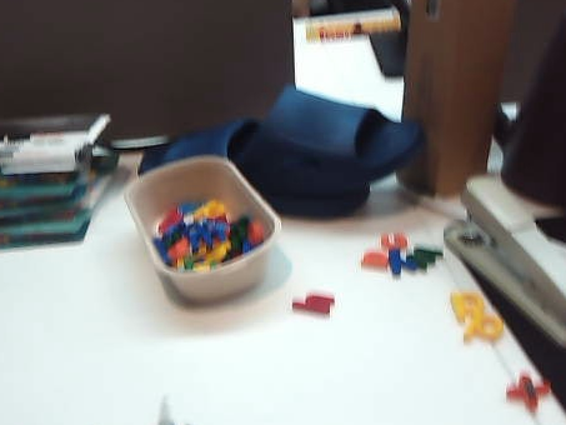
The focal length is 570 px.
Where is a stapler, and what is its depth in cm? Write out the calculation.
Position in the image: (500, 241)
Edge pixels: (504, 293), (551, 245)
Span in the image = sqrt((551 - 504)^2 + (293 - 245)^2) = 67 px
Actual span: about 5.1 cm
Distance = focal length * actual span / span in the image = 570 * 5.1 / 67 = 43.4 cm
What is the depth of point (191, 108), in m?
0.743
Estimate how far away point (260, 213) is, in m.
0.509
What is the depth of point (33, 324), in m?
0.483
